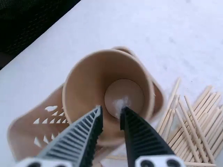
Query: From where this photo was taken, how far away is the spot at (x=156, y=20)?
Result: About 28.6 centimeters.
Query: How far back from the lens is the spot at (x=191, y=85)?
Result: About 25.9 centimeters.
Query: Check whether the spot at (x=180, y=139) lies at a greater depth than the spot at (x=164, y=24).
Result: Nope.
